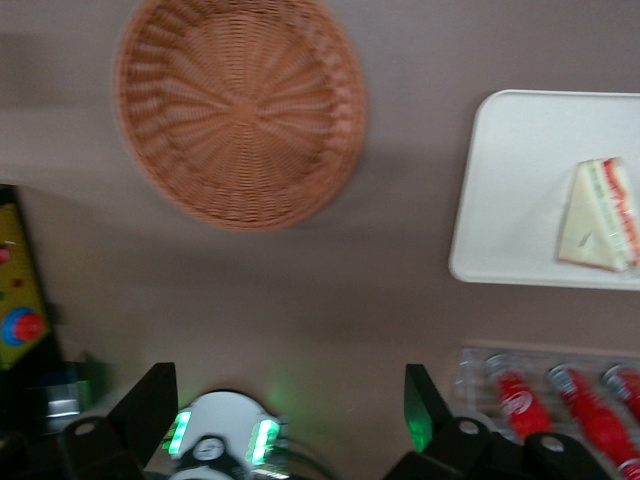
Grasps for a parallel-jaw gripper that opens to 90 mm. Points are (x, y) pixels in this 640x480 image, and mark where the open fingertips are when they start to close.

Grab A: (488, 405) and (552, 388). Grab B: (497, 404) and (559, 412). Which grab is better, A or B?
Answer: B

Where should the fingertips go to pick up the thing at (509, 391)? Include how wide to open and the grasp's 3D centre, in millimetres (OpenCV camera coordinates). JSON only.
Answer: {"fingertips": [[493, 418], [556, 404]], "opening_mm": 88, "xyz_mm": [291, 240, 556]}

